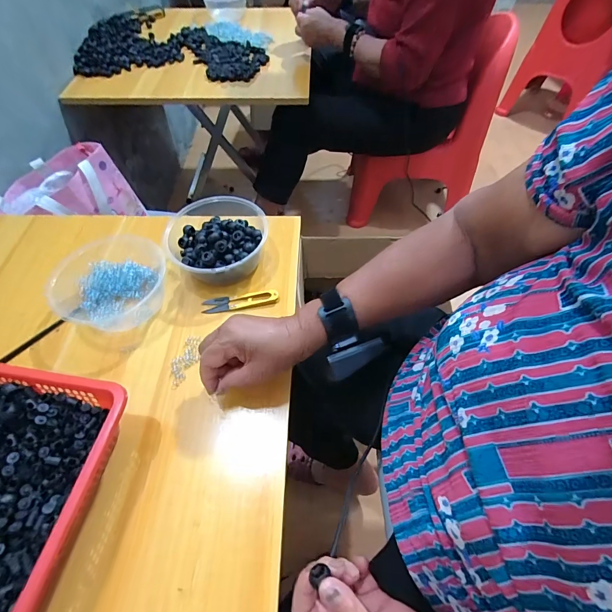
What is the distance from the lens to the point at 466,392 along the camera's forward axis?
0.23m

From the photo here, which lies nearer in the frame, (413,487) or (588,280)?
(588,280)

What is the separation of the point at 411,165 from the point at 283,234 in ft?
2.41

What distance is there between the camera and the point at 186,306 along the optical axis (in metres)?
0.47

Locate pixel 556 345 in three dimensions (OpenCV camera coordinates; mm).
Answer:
(143, 23, 186)

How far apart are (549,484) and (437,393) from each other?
0.10 m

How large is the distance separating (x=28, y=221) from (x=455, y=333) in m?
0.63

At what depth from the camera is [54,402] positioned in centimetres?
34.5

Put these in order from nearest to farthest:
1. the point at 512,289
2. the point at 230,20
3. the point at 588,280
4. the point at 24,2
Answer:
the point at 588,280 → the point at 512,289 → the point at 24,2 → the point at 230,20

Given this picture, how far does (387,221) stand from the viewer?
1.24 m

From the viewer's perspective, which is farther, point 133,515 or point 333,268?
point 333,268

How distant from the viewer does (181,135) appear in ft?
4.74

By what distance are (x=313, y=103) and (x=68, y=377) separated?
88.4 cm

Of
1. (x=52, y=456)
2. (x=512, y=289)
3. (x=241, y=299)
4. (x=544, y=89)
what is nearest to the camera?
(x=512, y=289)

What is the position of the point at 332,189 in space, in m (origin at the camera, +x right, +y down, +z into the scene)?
(0.115, -0.476, 1.409)

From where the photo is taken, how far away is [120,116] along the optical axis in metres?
0.96

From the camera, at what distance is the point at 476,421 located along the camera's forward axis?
0.719 ft

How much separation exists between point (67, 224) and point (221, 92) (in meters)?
0.50

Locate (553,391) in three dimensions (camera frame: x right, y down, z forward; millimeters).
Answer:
(137, 48, 180)

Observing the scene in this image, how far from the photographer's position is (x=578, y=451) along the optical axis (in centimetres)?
16.7

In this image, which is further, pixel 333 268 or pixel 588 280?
pixel 333 268

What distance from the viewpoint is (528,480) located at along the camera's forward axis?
18.7cm

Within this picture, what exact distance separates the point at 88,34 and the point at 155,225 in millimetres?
711
